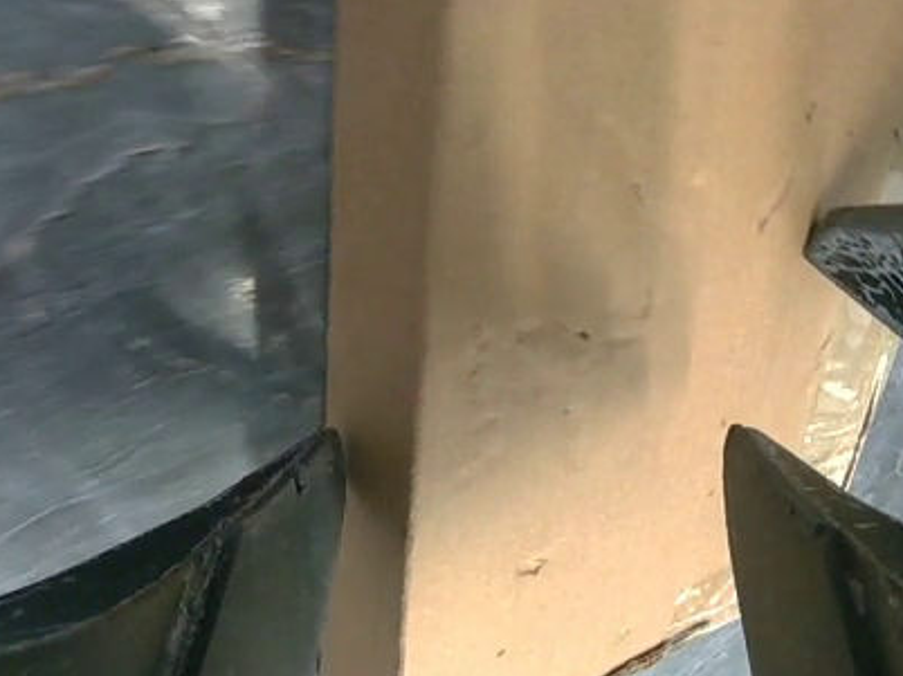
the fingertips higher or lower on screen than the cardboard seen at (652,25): Lower
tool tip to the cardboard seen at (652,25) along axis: 2.7 cm
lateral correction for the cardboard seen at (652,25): Right
